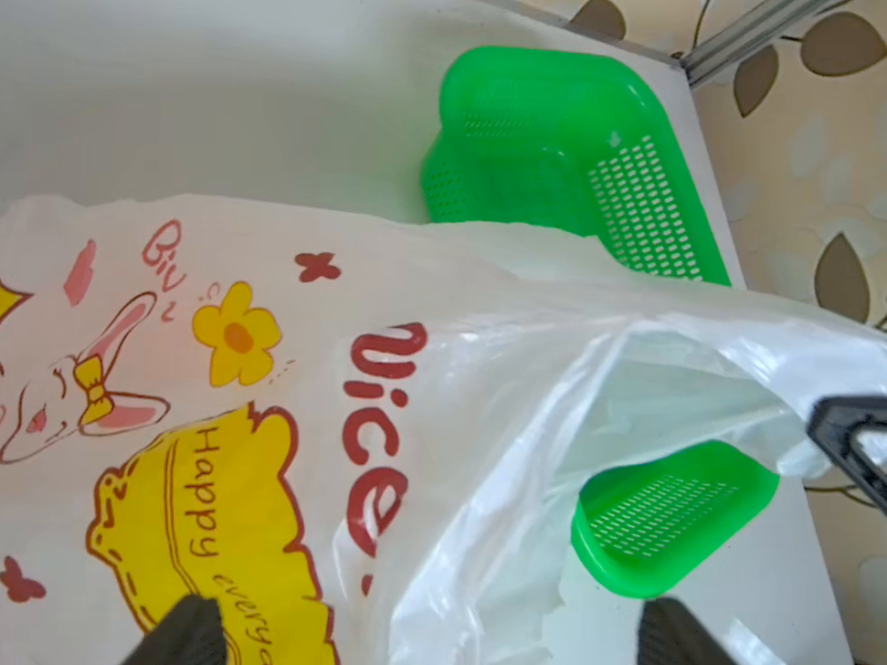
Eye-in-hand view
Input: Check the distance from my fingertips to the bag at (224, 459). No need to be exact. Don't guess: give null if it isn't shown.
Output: It's 12 cm.
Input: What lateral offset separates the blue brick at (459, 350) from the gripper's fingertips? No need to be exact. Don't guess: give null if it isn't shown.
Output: null
